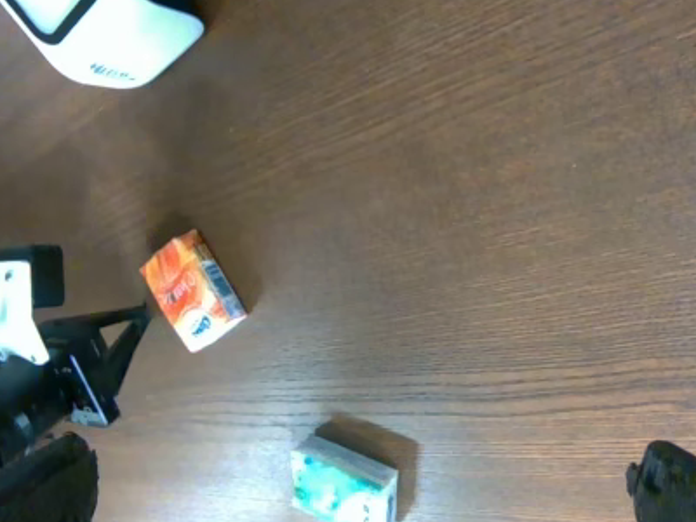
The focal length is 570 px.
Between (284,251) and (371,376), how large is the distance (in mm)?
101

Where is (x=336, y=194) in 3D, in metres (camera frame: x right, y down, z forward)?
(-0.006, -0.041, 0.345)

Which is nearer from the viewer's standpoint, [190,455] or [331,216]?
[331,216]

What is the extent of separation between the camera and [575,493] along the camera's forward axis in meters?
0.317

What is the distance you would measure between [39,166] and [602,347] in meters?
0.479

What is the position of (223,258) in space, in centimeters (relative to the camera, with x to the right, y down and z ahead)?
(-9.0, -0.2, 41.4)

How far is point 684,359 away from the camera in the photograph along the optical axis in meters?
0.265

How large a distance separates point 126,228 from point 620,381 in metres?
0.379

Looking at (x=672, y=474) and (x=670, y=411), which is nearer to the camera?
(x=672, y=474)

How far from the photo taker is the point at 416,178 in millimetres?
314

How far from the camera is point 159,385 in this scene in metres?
0.505

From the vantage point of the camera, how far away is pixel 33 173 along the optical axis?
0.515 m

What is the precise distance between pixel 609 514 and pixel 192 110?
361mm

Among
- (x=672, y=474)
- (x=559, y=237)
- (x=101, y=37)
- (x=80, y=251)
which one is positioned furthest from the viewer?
(x=80, y=251)

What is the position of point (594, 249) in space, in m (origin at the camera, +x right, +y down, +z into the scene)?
(0.121, -0.006, 0.273)

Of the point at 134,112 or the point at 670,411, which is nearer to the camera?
the point at 670,411

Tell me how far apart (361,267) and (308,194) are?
0.186 feet

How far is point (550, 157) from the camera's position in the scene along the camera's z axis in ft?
0.892

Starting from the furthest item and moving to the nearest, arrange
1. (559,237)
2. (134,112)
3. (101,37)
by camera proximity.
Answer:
(134,112), (101,37), (559,237)

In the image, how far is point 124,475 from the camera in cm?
58.5

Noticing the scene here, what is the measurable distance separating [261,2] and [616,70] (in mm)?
204

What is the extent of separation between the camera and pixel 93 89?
17.28 inches

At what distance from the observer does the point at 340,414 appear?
397 millimetres
